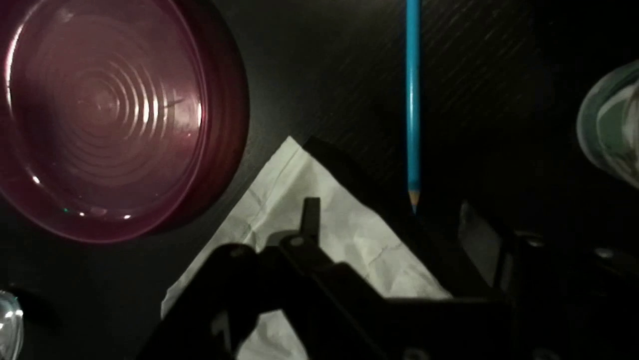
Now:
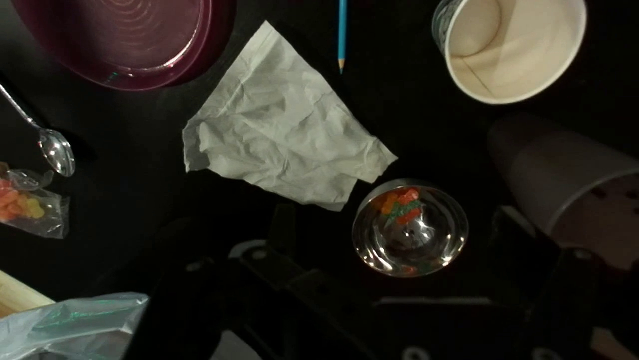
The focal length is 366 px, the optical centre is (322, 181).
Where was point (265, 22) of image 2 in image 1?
[289, 138]
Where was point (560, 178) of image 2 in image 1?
out of view
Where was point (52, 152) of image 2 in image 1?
[1, 325]
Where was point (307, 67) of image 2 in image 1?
[356, 205]
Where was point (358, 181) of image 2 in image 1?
out of view
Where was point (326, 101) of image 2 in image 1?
[391, 259]
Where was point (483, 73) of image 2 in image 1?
out of view
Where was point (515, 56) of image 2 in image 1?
out of view
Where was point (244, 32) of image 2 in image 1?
[261, 156]
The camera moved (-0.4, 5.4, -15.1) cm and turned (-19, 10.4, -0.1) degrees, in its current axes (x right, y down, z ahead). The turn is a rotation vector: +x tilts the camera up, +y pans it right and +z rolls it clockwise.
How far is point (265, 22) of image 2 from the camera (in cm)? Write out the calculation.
Same point in image 1: (289, 138)
Lens distortion: small
Without the rotation = (289, 138) rotated by (19, -10.4, 0.1) degrees = (212, 0)
Disparity in x = 212 - 265 = -53 px
Pixels from centre = 212 - 322 = -110 px
Depth = (focal length * move right - pixels from centre * move ahead) / disparity = (366 * (-0.4) - (-110) * (-15.1)) / (-53) = (-146.4 - 1661) / (-53) = -1807.4 / (-53) = 34.1 cm
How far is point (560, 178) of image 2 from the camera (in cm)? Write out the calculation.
Same point in image 1: out of view, so can't triangulate
Estimated depth: about 25.7 cm
